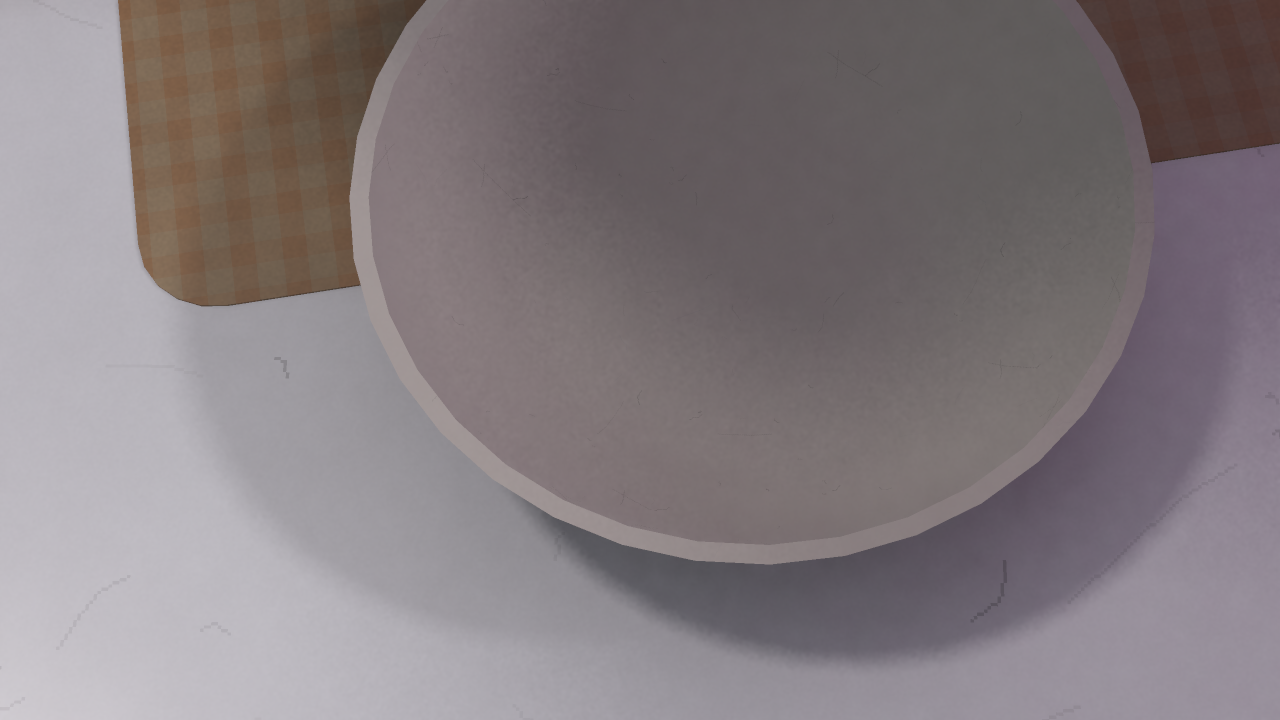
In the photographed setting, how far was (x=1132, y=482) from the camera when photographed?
1.233ft

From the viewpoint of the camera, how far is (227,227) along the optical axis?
39.8 centimetres

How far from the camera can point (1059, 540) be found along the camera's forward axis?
14.65 inches

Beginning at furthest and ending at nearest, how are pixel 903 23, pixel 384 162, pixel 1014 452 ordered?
1. pixel 903 23
2. pixel 384 162
3. pixel 1014 452

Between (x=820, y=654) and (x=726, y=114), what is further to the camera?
(x=726, y=114)

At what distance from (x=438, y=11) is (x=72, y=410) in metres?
0.089

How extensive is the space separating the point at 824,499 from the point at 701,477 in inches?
0.81

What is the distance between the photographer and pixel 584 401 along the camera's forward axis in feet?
1.235

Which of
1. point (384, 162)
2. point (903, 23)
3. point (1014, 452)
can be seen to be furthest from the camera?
point (903, 23)

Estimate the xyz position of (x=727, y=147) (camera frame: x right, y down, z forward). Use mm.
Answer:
(15, -36, 398)

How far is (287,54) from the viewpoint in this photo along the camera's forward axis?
412 millimetres

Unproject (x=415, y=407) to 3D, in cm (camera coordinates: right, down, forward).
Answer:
(-3.7, 0.8, 38.4)

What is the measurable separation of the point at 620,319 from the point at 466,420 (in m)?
0.043

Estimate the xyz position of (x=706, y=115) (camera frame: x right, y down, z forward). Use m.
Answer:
(0.011, -0.042, 0.400)

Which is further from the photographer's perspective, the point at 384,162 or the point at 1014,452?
the point at 384,162

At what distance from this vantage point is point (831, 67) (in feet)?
1.313

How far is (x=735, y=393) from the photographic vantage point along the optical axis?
37.9 centimetres

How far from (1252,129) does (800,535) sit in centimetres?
11.9

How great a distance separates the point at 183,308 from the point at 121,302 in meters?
0.011

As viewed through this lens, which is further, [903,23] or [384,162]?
[903,23]

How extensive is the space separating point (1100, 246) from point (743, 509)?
7.0cm

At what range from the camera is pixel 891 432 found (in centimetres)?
37.2

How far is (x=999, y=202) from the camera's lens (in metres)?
0.386
